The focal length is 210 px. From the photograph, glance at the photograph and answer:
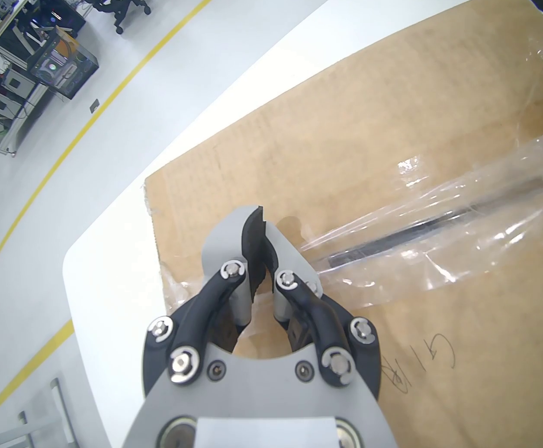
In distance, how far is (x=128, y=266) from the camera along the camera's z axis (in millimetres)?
384

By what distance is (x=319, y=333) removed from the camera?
68mm

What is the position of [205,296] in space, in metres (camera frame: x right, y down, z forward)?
(-0.026, 0.028, 0.079)

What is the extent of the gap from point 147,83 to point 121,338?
1.86 m

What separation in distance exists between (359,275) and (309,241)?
36 millimetres

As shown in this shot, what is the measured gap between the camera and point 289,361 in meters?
0.06

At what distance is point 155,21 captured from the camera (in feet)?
5.51

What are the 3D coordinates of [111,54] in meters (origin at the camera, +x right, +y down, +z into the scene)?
(-1.557, -1.657, 1.808)

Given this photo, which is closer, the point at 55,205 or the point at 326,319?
the point at 326,319

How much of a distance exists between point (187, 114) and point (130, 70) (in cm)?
94.7

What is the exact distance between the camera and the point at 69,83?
178.9 cm

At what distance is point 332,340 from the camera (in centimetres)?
6.5

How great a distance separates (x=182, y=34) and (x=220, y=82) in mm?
734

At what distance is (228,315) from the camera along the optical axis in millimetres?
87

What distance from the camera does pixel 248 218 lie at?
4.29 inches

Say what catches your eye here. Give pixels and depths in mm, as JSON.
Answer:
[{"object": "closed cardboard box", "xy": [361, 124], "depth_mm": 148}]

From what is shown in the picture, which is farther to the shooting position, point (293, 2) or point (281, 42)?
point (293, 2)

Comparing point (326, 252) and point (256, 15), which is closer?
point (326, 252)
